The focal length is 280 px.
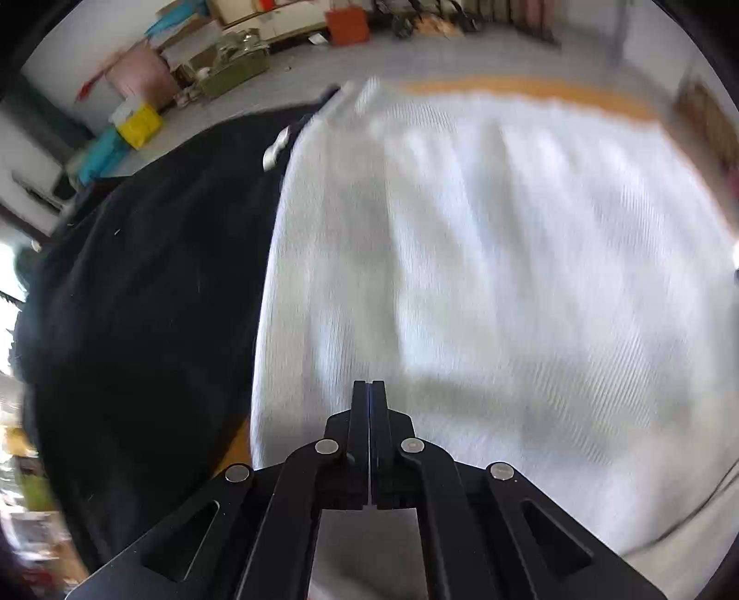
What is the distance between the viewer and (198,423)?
0.481ft

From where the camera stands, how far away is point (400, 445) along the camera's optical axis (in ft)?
0.25

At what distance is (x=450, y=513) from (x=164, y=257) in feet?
0.78

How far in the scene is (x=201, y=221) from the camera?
0.18 metres

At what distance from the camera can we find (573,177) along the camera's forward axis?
0.14m

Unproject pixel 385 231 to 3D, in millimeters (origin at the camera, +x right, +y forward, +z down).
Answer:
(11, 158, -48)

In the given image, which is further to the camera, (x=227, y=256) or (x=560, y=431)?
(x=227, y=256)

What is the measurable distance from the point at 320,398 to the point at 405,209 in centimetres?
11.6

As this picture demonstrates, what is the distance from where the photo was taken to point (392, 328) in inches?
5.47

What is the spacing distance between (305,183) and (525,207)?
0.460 ft

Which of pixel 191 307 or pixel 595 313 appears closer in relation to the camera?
pixel 595 313

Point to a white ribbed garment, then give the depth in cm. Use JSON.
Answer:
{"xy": [485, 276], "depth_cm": 14.0}

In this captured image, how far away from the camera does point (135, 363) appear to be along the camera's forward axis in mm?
157

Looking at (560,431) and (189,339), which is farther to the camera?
(189,339)

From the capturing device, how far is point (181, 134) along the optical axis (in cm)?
112.8

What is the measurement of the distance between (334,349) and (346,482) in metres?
0.07

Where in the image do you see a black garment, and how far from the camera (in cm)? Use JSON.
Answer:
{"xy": [148, 296], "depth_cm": 17.3}

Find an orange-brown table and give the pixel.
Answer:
(530, 91)

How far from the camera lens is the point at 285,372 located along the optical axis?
0.13 metres

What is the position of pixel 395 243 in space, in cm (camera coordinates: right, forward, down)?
(1.6, 15.4, -4.1)
